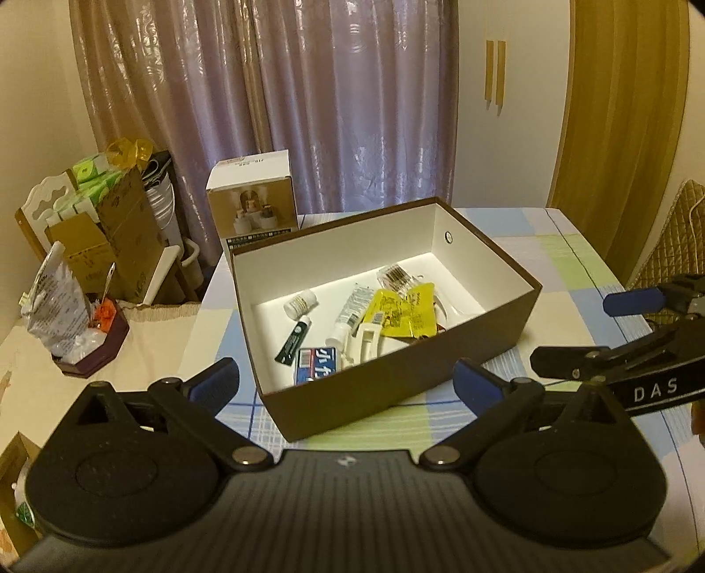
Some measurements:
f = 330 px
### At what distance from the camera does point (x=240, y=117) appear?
About 127 centimetres.

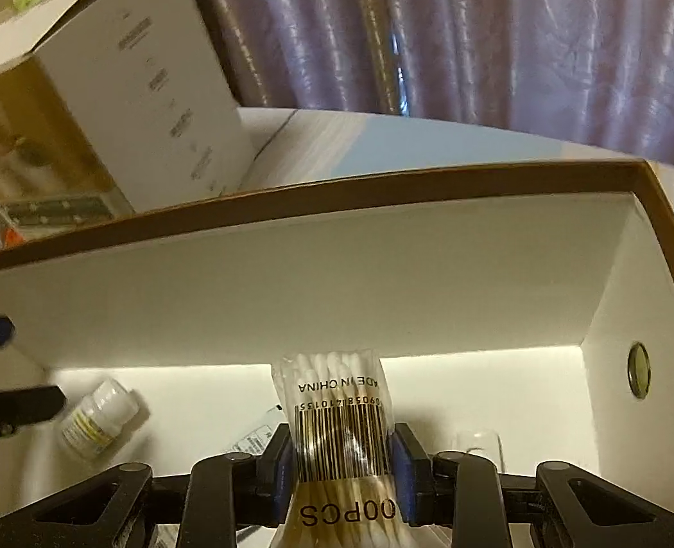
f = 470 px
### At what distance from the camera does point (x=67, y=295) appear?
About 21 centimetres.

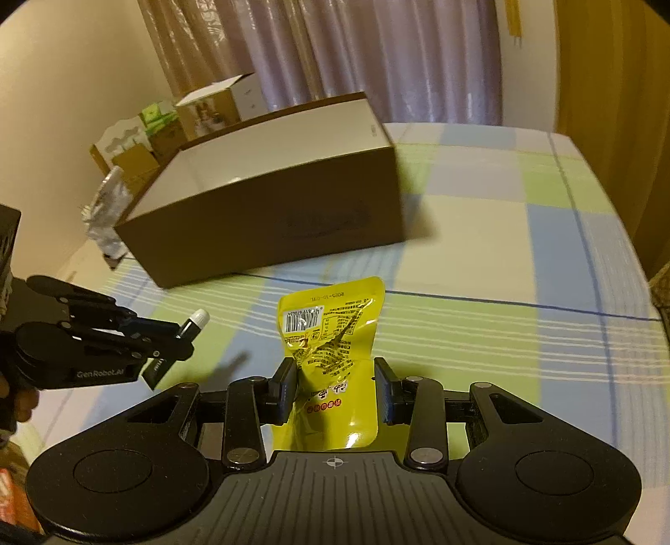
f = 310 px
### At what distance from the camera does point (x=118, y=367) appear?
About 16 centimetres.

